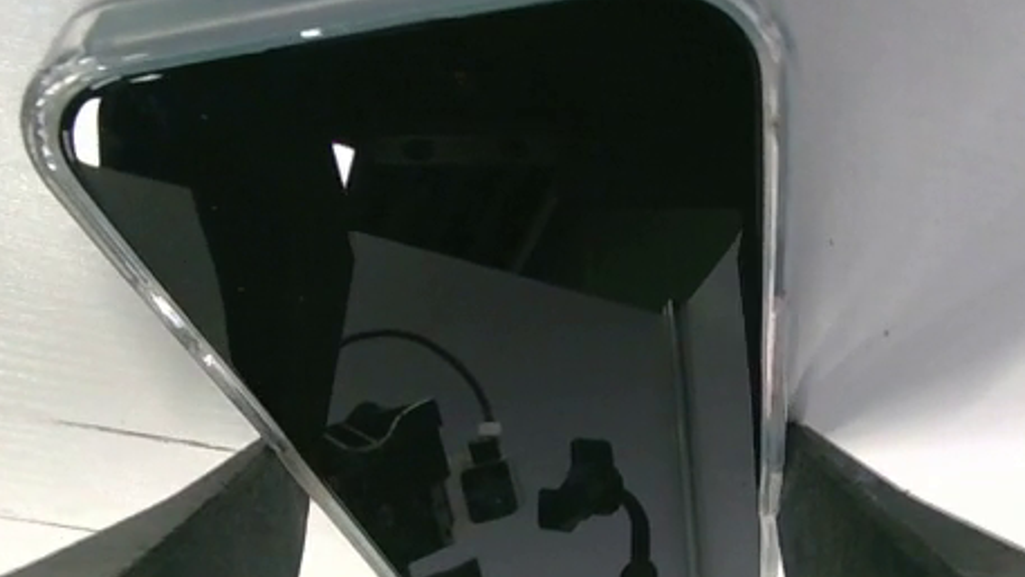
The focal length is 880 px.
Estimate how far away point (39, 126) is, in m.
0.090
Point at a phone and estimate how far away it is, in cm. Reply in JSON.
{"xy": [445, 194], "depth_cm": 9.5}
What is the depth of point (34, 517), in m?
0.173
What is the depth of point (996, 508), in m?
0.155
